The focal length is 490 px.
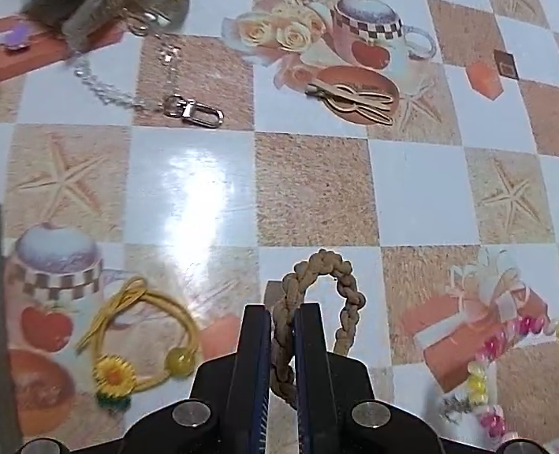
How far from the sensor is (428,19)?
323 millimetres

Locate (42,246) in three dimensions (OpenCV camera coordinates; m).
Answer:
(-0.117, 0.011, 0.221)

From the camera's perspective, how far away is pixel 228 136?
0.259 metres

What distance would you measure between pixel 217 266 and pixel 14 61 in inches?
6.69

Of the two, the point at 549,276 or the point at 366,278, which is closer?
the point at 366,278

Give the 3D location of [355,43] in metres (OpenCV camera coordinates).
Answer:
(0.049, -0.119, 0.299)

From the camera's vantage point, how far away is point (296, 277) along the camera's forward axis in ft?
0.459

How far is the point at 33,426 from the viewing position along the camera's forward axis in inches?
7.68

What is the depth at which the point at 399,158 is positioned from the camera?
11.01 inches

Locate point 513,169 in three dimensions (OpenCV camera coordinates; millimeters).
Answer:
(156, -36, 298)

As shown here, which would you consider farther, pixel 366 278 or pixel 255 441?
pixel 366 278

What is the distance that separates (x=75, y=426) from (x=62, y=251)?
85mm

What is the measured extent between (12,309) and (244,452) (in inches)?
7.12

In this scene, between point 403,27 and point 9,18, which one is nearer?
point 9,18

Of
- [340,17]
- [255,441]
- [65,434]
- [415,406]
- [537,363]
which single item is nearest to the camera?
[255,441]

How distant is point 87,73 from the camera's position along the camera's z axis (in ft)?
0.826

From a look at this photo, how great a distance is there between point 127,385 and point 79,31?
0.188 m

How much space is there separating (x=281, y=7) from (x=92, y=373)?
24.5 centimetres

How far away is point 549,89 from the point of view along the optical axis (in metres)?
0.333

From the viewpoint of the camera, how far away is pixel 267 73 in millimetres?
277

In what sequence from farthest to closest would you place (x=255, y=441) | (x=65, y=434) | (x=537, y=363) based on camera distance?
(x=537, y=363) → (x=65, y=434) → (x=255, y=441)

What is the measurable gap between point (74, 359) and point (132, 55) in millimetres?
170

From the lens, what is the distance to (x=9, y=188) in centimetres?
22.5
